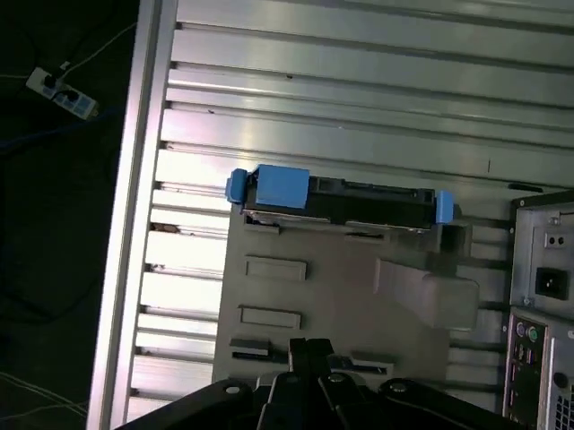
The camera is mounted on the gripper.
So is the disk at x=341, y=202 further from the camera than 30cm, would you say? No.
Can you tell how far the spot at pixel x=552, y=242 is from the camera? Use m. 0.305m.
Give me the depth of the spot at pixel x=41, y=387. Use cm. 111.8cm.
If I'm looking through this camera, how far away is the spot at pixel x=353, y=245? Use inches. 12.9in.
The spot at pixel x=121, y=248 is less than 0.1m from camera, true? No.
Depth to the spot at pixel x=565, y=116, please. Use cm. 34.3cm.
